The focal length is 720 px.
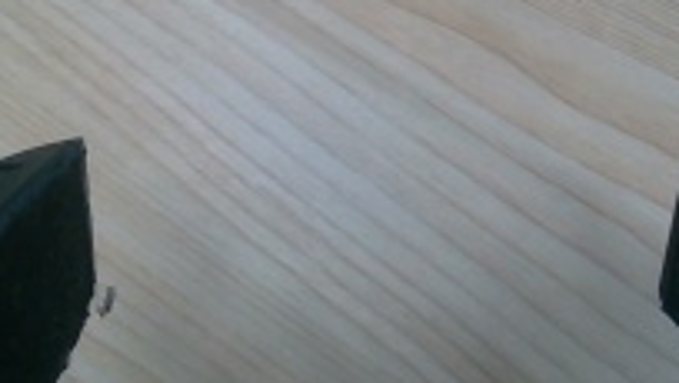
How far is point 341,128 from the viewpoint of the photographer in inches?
5.98

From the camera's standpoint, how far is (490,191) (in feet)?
0.474

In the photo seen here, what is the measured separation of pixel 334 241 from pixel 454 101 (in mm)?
41

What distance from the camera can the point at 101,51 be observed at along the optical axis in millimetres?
162

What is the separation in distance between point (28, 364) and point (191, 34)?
0.339ft

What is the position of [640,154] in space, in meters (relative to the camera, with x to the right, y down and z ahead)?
(0.060, -0.008, 0.148)

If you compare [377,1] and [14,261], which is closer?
[14,261]

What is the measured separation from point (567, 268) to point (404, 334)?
0.033 metres

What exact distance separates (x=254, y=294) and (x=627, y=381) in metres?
0.066

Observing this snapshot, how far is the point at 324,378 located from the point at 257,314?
0.017m

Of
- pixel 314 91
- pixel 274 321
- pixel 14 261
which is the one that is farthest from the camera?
pixel 314 91

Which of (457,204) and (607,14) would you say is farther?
(607,14)

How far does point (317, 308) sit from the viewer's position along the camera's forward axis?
133 millimetres

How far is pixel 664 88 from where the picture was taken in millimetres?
156

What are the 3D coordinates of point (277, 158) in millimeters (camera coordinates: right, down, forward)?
(-13, -7, 148)

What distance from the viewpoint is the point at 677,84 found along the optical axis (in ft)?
0.514

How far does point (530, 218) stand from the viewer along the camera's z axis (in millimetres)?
142

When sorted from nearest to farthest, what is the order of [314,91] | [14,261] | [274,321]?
[14,261]
[274,321]
[314,91]

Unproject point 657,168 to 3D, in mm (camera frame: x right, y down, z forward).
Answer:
(63, -5, 147)

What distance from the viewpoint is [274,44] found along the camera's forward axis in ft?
0.535

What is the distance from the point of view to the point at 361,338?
5.14 inches

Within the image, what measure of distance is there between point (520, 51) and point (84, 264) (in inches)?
4.31

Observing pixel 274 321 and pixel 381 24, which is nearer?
pixel 274 321
